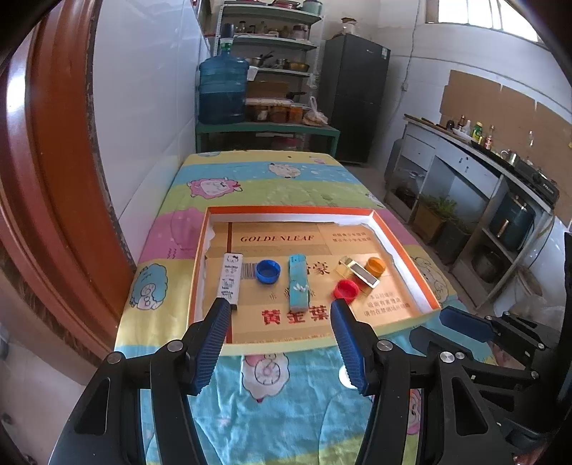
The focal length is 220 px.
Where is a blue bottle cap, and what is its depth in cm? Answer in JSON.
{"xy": [267, 268], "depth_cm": 28.5}
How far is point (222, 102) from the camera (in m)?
0.954
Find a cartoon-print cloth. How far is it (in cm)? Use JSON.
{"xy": [275, 409], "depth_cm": 16.1}
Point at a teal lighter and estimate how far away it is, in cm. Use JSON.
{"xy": [296, 265], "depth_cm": 28.4}
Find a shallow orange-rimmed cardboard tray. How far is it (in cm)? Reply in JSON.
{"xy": [322, 233], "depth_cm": 36.7}
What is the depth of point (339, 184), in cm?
54.2
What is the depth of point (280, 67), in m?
1.589
